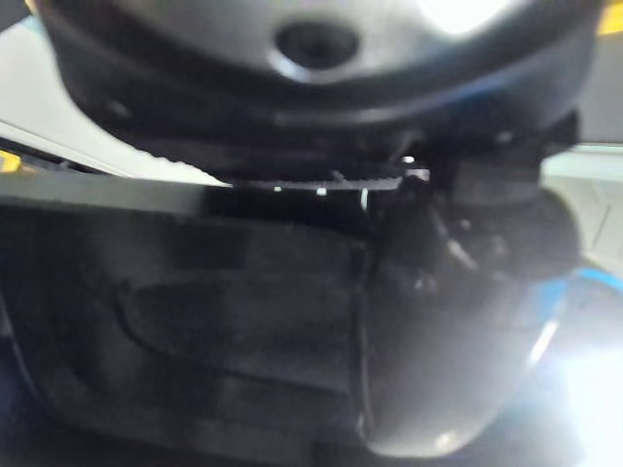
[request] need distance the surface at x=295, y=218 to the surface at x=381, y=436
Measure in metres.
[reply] approx 0.065 metres
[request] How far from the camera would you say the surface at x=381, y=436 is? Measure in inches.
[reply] Estimated at 3.0 inches.
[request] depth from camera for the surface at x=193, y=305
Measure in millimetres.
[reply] It's about 136 millimetres away.
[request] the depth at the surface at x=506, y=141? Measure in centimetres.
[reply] 5.1 centimetres, roughly.
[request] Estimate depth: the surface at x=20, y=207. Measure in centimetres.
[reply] It's 10.2 centimetres away.
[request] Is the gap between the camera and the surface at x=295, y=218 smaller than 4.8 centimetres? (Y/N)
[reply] N
